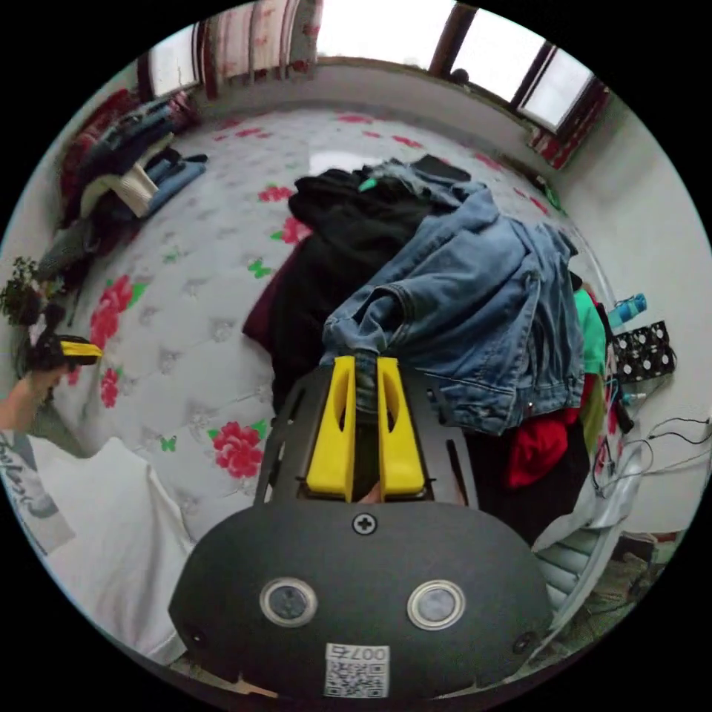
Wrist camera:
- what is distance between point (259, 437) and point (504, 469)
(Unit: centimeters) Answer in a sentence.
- From point (259, 437) to point (504, 469) it is 38 centimeters.
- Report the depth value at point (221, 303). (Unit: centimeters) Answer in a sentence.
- The range from the camera to point (221, 303) is 32 centimeters.
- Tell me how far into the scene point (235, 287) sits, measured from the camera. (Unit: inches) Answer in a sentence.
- The estimated depth of point (235, 287) from the camera is 13 inches.
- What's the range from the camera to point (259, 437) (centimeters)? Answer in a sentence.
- Measured from the camera, point (259, 437) is 28 centimeters away.
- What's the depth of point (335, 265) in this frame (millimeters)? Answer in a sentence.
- Point (335, 265) appears at a camera distance of 264 millimeters.
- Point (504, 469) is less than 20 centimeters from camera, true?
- nope
